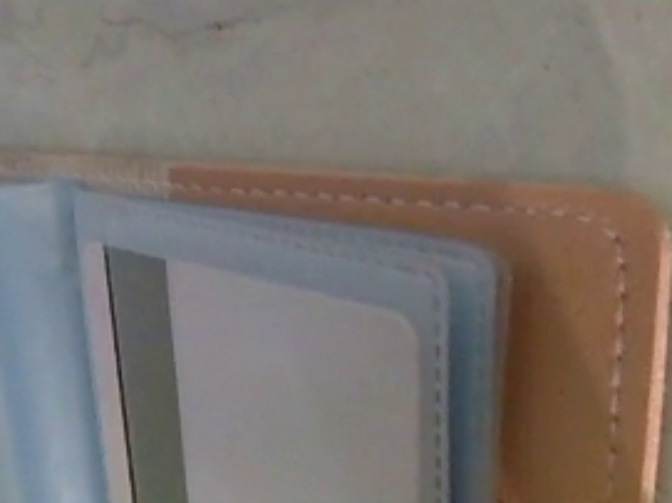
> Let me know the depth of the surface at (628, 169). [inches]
4 inches
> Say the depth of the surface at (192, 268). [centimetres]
11 centimetres
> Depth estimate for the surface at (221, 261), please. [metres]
0.10 metres
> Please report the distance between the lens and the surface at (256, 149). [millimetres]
115 millimetres
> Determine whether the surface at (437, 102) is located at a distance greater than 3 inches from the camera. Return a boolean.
true
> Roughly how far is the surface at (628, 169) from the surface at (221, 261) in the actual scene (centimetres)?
4 centimetres
